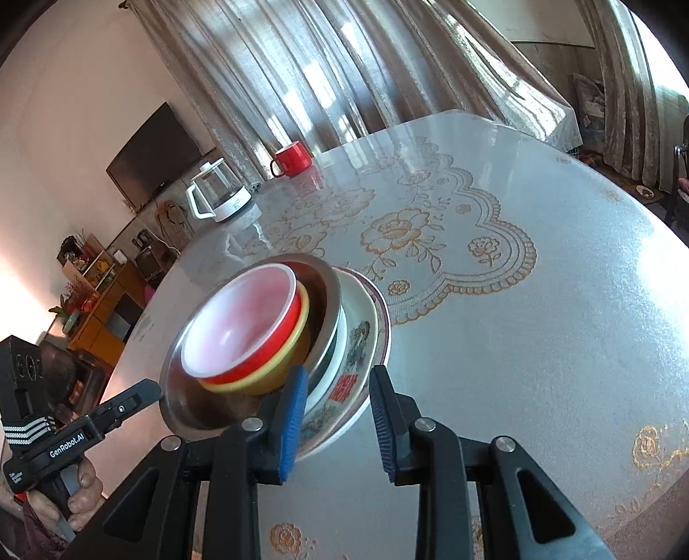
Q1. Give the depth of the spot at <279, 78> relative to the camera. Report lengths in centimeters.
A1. 140 cm

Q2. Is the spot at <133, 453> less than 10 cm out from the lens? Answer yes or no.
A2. no

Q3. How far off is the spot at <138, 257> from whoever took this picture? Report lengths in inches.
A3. 89 in

